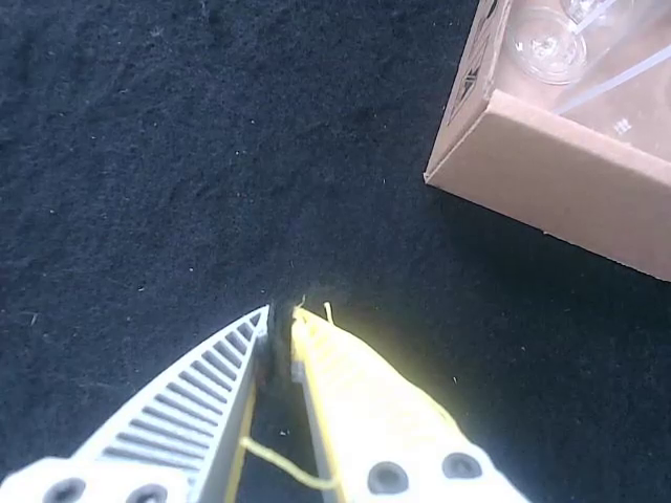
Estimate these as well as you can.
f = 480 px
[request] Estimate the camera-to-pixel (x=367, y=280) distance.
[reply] about 6.5 in
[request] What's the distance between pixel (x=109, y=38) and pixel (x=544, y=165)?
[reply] about 6.3 in
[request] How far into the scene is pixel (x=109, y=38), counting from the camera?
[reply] about 7.1 in
